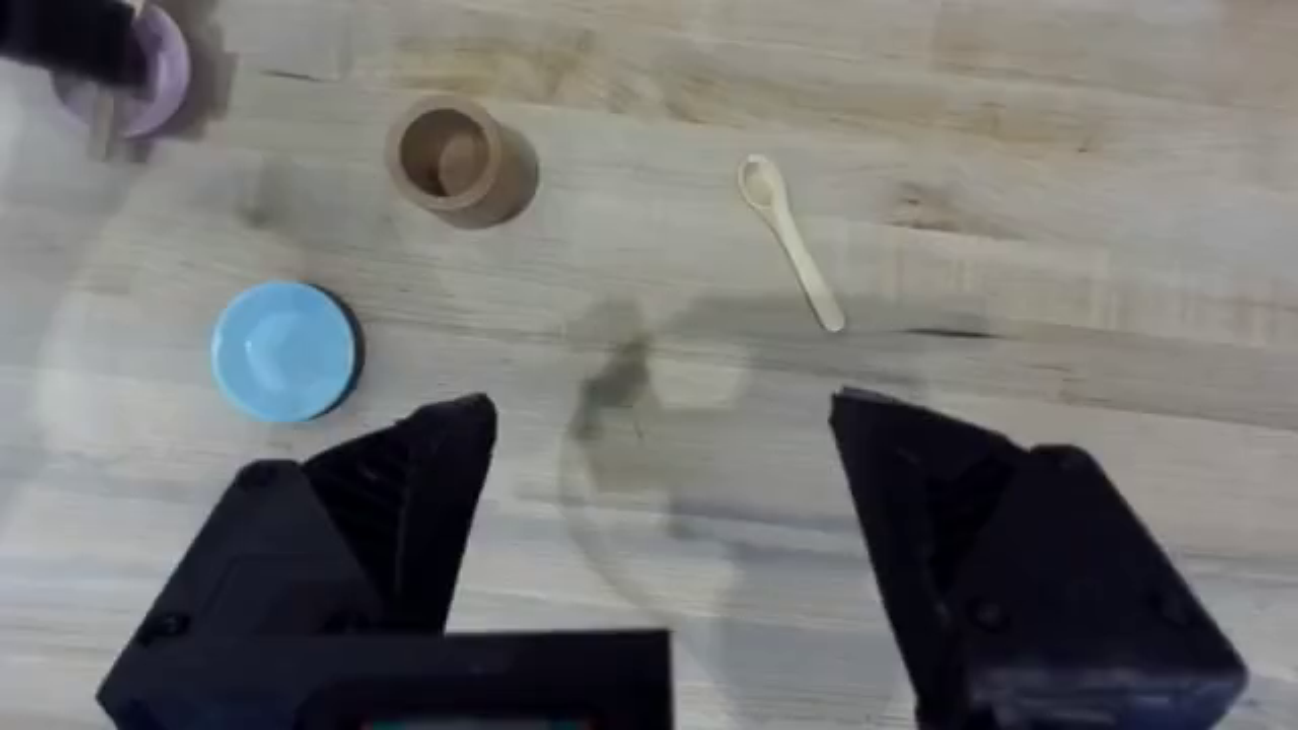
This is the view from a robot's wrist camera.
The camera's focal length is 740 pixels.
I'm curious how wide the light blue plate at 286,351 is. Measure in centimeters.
8.3 cm
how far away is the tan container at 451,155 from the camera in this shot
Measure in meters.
0.410 m
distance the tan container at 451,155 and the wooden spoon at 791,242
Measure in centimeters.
19.7 cm
